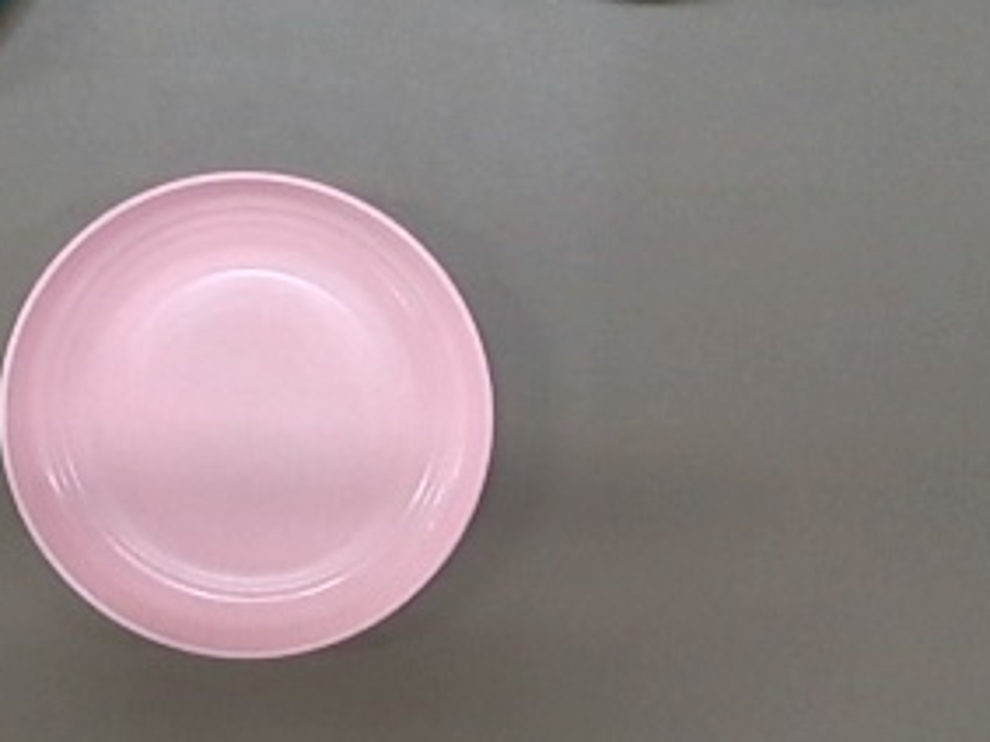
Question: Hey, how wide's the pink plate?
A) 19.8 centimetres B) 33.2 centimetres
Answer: A

